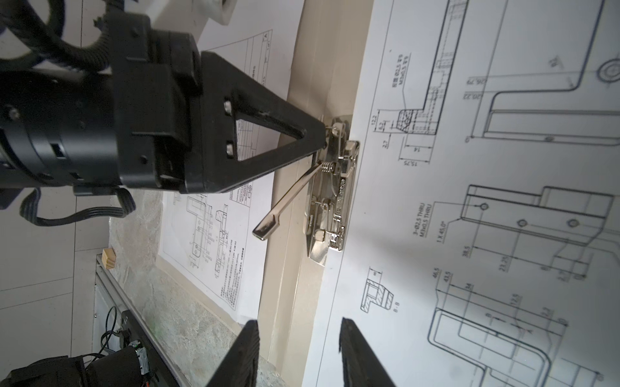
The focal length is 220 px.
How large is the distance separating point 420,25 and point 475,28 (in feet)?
0.089

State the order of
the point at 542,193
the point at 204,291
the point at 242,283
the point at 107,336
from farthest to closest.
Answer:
the point at 107,336 → the point at 204,291 → the point at 242,283 → the point at 542,193

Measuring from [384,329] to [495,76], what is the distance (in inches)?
5.76

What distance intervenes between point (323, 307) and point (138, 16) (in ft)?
0.616

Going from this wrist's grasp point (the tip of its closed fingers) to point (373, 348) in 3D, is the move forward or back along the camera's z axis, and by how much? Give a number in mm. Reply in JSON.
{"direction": "forward", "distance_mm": 51}

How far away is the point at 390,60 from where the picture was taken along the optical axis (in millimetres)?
135

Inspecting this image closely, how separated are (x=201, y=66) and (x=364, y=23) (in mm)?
110

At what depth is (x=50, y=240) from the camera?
1.555ft

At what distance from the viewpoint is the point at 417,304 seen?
13.0 cm

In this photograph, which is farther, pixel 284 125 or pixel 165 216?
pixel 165 216

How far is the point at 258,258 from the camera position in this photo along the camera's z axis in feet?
0.683

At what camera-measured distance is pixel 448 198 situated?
0.120 m

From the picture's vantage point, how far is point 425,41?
124 mm

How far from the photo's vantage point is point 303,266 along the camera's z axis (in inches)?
7.00

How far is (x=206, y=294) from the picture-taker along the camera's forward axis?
260 millimetres

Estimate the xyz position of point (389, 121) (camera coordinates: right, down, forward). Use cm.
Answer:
(5.6, -4.9, 13.7)

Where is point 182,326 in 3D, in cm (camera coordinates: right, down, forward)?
(-16.3, 15.8, 30.0)

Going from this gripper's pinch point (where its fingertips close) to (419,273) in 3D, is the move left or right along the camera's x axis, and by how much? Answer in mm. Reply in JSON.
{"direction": "right", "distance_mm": 72}

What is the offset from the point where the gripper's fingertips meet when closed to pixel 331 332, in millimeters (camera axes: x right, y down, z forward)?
(24, 40, 69)

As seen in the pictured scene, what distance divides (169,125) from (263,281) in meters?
0.152

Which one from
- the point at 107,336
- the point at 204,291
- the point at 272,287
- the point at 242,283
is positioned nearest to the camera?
the point at 272,287

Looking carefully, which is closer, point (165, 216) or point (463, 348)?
point (463, 348)

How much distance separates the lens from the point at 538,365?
101 millimetres

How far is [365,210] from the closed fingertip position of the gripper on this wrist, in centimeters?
8.3

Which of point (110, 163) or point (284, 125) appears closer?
point (110, 163)

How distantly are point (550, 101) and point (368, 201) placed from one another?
3.63 inches

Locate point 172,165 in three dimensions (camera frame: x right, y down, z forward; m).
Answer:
(-0.062, -0.018, 0.105)
